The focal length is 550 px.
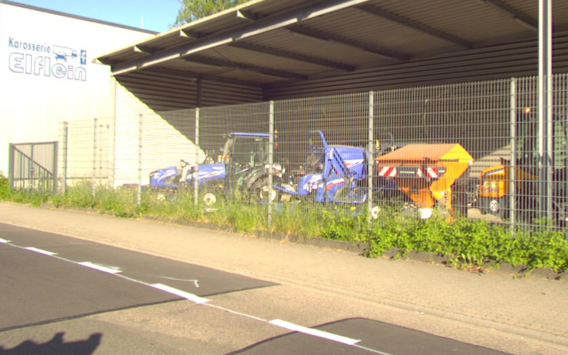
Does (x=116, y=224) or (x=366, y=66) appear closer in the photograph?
(x=116, y=224)

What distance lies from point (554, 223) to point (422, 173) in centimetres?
304

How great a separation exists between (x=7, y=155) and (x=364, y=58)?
13897mm

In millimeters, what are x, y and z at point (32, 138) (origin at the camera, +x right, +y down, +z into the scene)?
(-9771, -1504, 22217)

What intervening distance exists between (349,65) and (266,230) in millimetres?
12060

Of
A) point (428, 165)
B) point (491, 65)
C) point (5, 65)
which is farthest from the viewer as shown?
point (5, 65)

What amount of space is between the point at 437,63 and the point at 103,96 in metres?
14.1

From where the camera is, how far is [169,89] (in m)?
21.4

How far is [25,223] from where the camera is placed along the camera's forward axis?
1343 centimetres

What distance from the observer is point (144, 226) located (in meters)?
12.2

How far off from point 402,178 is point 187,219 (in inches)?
188

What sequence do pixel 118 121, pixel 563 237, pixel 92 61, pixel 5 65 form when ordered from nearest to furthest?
pixel 563 237 < pixel 118 121 < pixel 5 65 < pixel 92 61

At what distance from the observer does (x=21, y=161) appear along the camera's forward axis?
72.0ft

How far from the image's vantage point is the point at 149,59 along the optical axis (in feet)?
58.9

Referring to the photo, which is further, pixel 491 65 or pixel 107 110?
pixel 107 110

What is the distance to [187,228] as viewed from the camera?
1178 cm

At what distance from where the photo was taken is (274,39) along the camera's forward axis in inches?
673

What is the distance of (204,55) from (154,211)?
7370 mm

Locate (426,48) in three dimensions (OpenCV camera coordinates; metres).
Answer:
(4.90, -4.29, 18.59)

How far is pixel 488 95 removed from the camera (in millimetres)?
17171

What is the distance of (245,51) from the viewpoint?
61.1 feet

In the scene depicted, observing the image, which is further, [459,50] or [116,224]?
[459,50]

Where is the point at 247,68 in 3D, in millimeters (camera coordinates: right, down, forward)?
(-1324, -3946, 20512)
